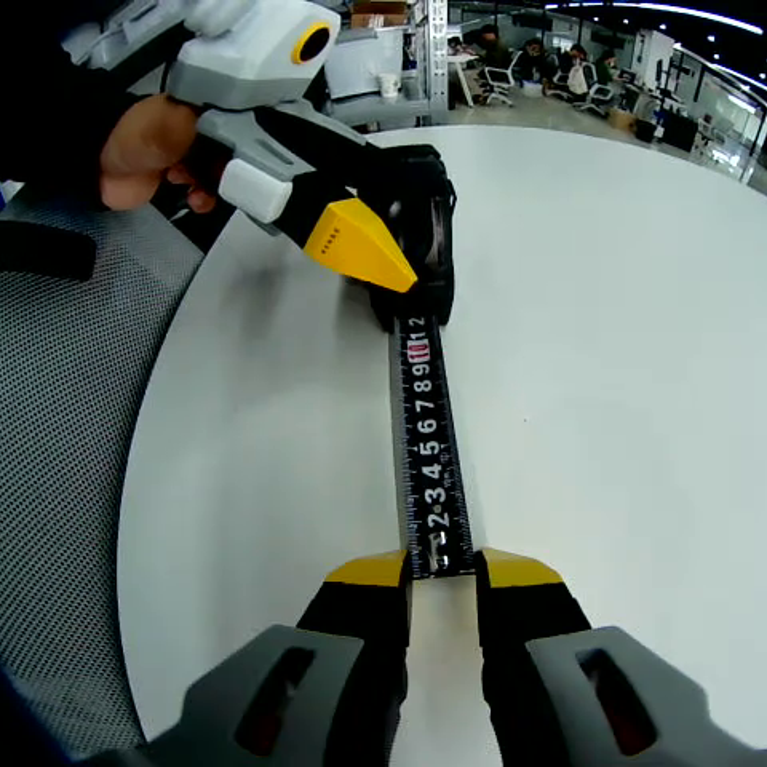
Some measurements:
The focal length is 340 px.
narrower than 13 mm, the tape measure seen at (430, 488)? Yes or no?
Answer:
No
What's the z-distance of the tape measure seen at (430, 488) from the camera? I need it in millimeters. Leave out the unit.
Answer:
128
